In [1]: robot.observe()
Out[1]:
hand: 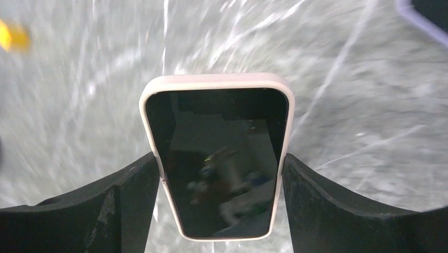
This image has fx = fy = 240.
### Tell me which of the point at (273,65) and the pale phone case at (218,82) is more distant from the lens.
The point at (273,65)

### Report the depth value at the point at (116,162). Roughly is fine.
324mm

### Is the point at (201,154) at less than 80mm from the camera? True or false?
False

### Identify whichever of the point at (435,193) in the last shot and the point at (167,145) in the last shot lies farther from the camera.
The point at (435,193) in the last shot

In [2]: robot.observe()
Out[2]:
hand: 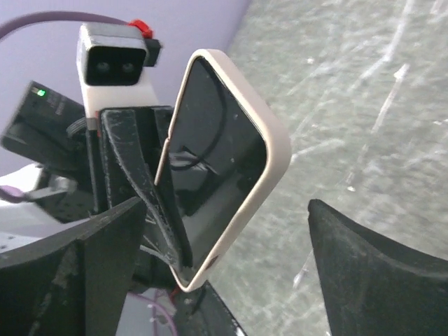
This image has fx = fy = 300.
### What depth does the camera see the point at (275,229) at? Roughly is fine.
461mm

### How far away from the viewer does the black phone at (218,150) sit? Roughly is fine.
147mm

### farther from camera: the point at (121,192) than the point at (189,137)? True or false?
True

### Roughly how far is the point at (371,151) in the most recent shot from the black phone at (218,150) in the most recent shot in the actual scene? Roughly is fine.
299mm

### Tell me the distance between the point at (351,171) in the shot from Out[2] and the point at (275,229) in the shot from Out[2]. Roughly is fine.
145mm

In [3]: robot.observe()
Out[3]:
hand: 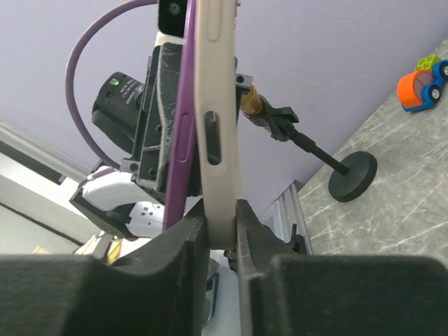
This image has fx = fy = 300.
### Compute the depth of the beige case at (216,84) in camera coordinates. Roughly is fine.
107mm

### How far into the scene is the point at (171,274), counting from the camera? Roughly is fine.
63mm

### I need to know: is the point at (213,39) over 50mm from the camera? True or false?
True

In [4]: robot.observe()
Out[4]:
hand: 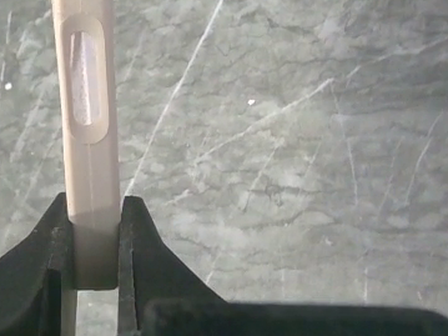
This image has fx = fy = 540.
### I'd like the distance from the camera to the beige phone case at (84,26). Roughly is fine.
104mm

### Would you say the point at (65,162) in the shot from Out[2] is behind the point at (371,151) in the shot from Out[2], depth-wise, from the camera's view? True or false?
False

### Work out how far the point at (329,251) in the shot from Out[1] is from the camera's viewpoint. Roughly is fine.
75mm

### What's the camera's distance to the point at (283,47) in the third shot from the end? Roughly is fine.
605mm

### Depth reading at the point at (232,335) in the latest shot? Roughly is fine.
34mm

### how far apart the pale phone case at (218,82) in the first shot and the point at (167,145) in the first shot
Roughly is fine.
46mm

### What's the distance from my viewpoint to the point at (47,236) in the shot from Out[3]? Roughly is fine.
3126mm

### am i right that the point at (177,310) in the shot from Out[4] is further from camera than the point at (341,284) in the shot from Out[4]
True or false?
False

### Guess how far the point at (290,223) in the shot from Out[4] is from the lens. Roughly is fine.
316mm

